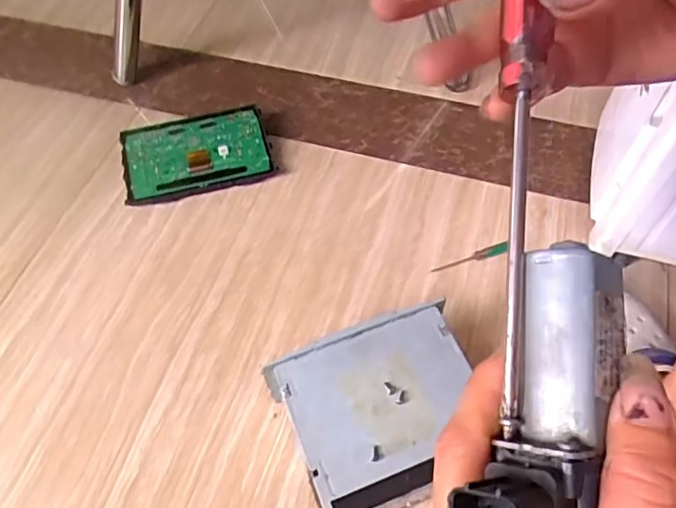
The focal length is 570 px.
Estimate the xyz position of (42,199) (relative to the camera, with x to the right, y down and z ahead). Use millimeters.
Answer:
(-396, -73, 771)

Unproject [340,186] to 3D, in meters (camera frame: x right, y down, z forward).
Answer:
(0.004, -0.089, 0.756)

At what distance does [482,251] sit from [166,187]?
0.406m

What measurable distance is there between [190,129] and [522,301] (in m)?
0.639

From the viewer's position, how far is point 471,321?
2.179 ft

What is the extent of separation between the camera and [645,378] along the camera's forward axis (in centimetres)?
18.4

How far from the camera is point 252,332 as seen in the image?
0.658 meters

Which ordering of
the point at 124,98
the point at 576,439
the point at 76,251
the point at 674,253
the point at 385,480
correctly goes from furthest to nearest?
the point at 124,98 > the point at 76,251 > the point at 674,253 > the point at 385,480 > the point at 576,439

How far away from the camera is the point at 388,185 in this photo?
75.5cm

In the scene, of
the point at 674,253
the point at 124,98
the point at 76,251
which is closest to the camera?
the point at 674,253

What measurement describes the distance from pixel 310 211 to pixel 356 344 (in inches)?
10.07

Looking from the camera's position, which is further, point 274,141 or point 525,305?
point 274,141

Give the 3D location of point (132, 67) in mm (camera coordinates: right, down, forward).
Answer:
(-284, -257, 794)

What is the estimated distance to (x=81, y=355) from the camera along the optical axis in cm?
62.8

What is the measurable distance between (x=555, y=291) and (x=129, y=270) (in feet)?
1.940

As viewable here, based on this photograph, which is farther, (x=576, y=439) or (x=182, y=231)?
(x=182, y=231)

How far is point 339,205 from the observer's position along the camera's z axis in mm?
749

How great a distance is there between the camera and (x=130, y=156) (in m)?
0.740

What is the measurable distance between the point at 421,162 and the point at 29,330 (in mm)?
528

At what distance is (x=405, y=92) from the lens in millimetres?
788

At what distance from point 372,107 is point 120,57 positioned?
349 millimetres

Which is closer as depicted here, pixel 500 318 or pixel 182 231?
pixel 500 318

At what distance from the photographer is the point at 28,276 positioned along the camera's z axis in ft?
2.377
